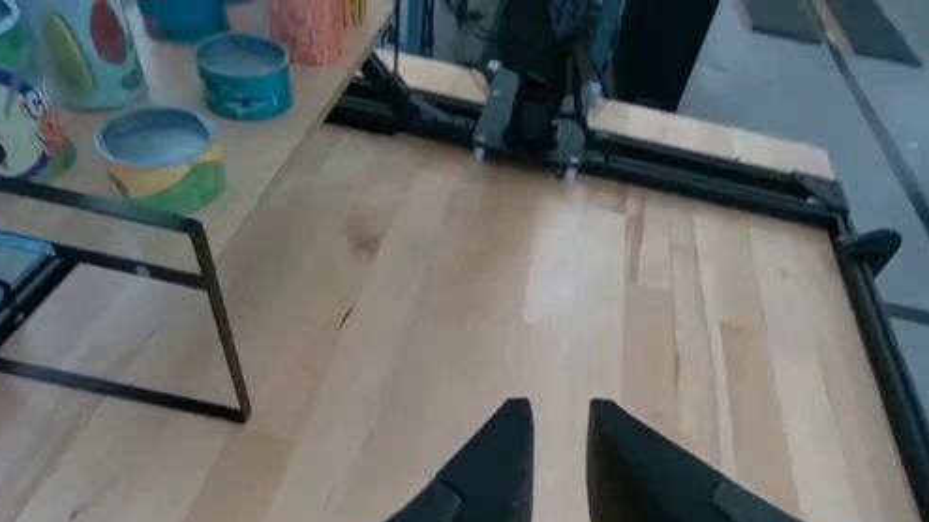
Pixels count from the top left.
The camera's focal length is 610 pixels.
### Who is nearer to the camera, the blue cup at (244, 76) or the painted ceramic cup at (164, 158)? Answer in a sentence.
The painted ceramic cup is closest.

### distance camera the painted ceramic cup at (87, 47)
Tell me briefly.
About 37.7 cm from the camera.

